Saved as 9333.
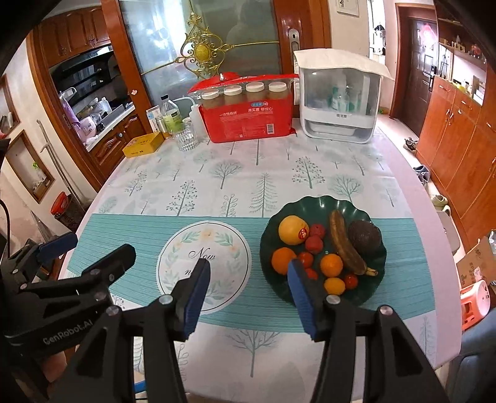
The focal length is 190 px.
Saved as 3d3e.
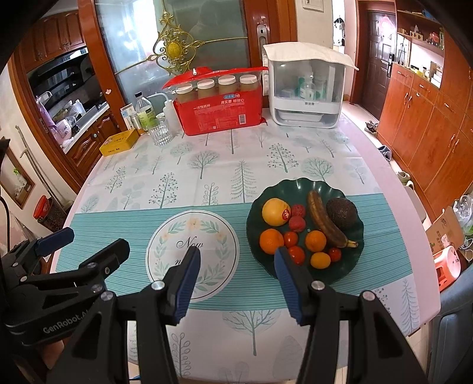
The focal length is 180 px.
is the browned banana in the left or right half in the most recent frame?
right
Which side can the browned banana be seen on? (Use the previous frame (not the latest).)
right
